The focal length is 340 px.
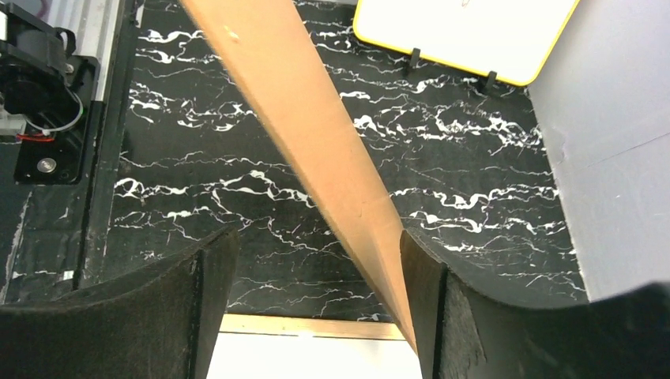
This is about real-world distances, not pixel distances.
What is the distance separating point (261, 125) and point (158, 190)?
0.562 feet

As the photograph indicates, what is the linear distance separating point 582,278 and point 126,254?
2.219ft

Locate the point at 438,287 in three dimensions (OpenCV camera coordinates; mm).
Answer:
(29, 26, 94)

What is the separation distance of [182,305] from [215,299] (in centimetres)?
2.7

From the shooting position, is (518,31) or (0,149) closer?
(0,149)

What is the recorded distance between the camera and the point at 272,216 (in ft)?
1.569

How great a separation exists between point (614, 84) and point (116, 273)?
0.748 m

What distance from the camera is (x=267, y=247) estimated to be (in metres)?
0.462

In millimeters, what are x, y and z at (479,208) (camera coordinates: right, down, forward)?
(233, 26, 552)

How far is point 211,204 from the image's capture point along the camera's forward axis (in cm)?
46.6

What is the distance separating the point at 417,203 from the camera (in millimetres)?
532

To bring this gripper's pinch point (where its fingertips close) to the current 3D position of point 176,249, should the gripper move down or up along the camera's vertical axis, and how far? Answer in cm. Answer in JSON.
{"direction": "down", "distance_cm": 5.5}

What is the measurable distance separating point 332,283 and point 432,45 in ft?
1.440

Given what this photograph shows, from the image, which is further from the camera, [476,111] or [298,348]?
[476,111]

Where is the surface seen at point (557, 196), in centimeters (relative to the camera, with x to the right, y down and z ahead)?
(38.8, 0.6, 59.5)

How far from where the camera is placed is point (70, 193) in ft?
1.431

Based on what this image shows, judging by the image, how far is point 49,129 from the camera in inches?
17.28

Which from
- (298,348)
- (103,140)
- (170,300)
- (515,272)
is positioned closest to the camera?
(170,300)

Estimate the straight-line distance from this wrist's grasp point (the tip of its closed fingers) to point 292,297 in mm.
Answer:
325

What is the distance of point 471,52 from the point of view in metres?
0.601

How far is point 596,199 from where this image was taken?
53.9 cm

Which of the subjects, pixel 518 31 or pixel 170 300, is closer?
pixel 170 300

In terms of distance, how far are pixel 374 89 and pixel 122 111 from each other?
392 millimetres

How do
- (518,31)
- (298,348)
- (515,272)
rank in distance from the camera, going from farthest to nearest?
(518,31) > (515,272) > (298,348)

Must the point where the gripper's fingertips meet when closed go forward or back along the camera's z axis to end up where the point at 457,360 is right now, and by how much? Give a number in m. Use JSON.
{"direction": "back", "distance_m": 0.068}

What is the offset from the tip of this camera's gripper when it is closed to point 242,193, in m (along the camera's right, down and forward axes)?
(-0.123, -0.018, 0.331)

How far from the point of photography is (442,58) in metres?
0.607
